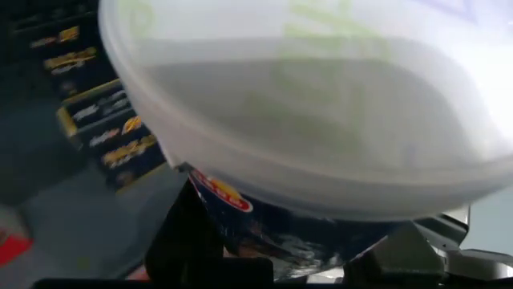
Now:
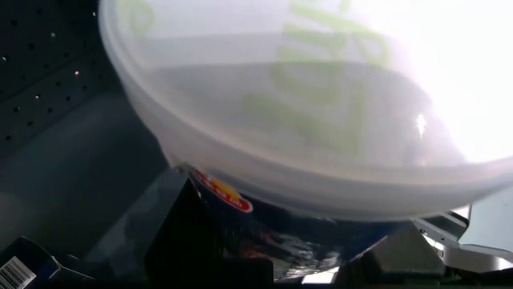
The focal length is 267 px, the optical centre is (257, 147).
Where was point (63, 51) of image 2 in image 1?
out of view
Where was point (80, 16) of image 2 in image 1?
out of view
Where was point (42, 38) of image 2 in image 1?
out of view
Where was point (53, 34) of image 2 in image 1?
out of view
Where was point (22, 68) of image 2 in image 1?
out of view
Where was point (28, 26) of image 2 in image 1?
out of view
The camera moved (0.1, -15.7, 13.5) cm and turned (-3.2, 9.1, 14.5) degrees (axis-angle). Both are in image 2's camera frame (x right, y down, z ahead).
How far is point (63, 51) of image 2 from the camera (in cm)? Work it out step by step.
Match in image 1: out of view, so can't triangulate
Estimated depth ≈ 30.3 cm
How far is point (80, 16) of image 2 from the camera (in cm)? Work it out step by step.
Match in image 1: out of view, so can't triangulate
Estimated depth ≈ 30.2 cm
